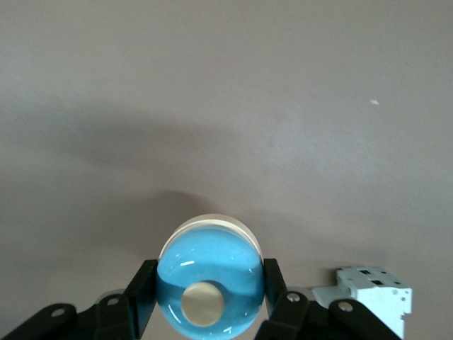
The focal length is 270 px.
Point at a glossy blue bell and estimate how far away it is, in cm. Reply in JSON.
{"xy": [212, 273], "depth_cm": 12.8}
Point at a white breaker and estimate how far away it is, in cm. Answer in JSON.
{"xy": [371, 292], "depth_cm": 20.7}
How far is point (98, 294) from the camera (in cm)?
23.0
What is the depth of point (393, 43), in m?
0.22
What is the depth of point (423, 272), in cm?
24.5
